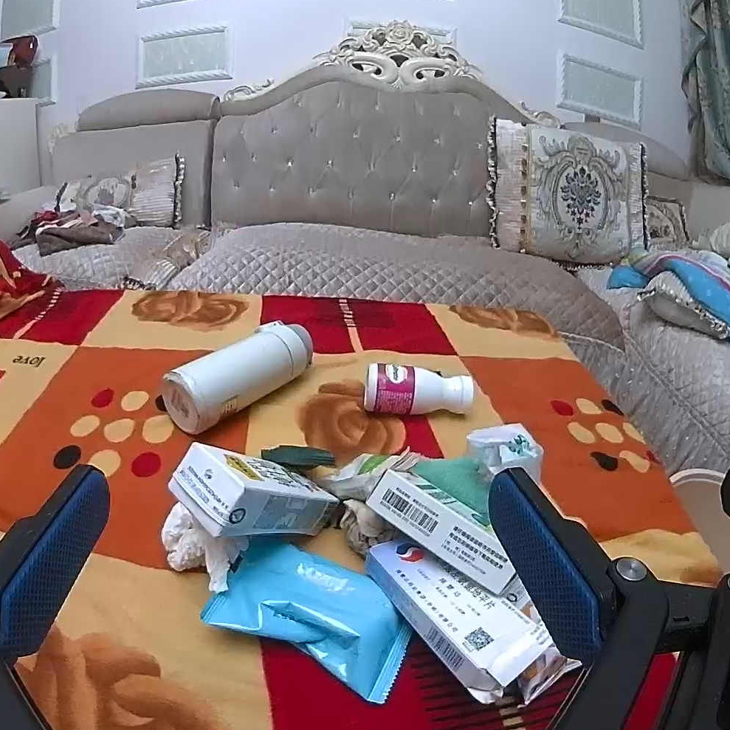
Ranking the white carton seen at (233, 493) and the white flask seen at (221, 383) by depth, the farther comes out as the white flask.
Seen from the camera, the blue wipes packet seen at (287, 593) lies at a depth of 10 inches.
